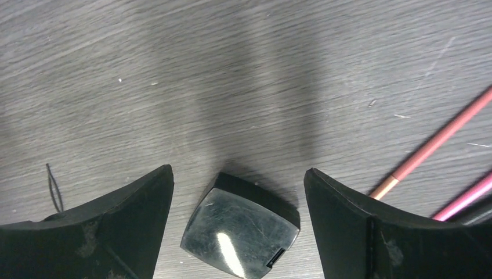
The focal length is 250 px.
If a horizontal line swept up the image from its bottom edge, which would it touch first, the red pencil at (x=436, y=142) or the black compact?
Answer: the black compact
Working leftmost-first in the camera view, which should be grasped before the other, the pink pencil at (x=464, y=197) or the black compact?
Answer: the black compact
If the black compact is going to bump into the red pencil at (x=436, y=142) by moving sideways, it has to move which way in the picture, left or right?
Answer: right
